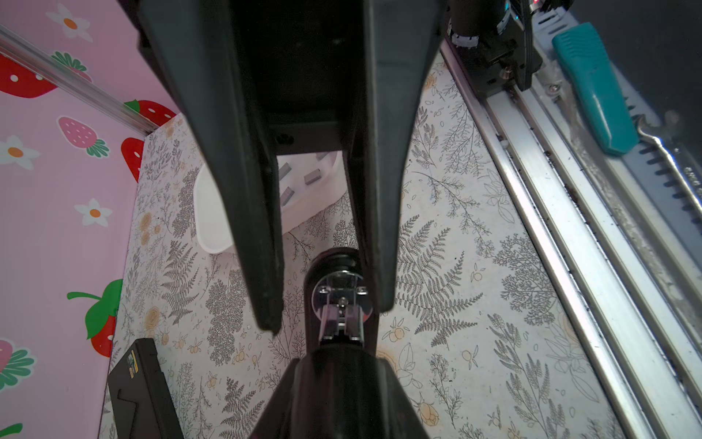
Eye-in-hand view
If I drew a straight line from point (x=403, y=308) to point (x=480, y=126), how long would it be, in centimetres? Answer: About 22.2 centimetres apart.
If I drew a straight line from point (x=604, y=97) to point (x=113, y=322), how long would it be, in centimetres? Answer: About 85.1 centimetres apart.
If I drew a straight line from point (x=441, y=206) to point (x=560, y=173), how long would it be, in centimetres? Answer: About 11.8 centimetres apart.
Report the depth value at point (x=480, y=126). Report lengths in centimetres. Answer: It's about 29.6 centimetres away.
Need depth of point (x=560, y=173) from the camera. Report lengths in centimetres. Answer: Around 25.4 centimetres.
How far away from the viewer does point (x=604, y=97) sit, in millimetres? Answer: The camera is 238 millimetres from point (x=604, y=97).
